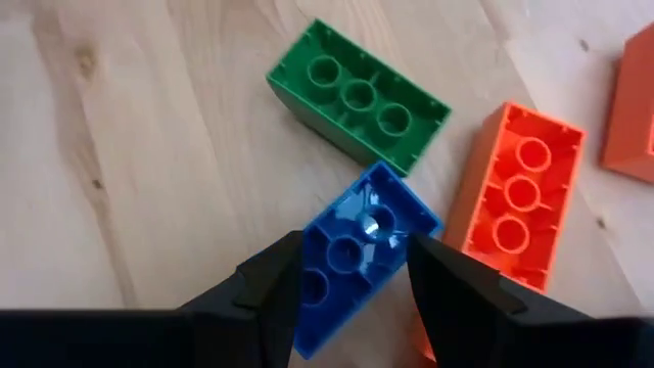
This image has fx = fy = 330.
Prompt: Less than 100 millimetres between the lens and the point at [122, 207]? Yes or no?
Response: No

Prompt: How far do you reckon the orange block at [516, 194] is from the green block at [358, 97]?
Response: Measured point to point, the orange block at [516, 194] and the green block at [358, 97] are 69 millimetres apart.

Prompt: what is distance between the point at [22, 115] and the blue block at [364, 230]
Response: Between the point at [22, 115] and the blue block at [364, 230], the distance is 150 millimetres.

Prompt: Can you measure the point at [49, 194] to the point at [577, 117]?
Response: The actual distance between the point at [49, 194] and the point at [577, 117] is close to 230 millimetres.

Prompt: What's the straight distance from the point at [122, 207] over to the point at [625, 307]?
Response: A string stretched from the point at [122, 207] to the point at [625, 307] would measure 209 millimetres.

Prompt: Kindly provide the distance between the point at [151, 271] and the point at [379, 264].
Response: The segment joining the point at [151, 271] and the point at [379, 264] has a length of 88 millimetres.

